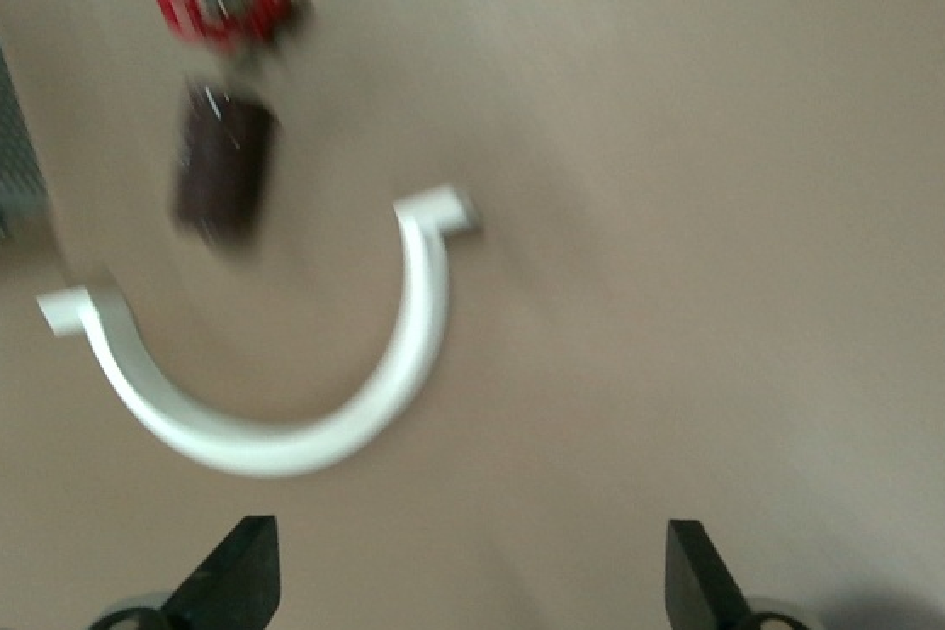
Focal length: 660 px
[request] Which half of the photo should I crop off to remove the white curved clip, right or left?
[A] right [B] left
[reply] [B] left
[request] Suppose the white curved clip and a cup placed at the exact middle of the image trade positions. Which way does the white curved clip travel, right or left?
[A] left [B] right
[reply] [B] right
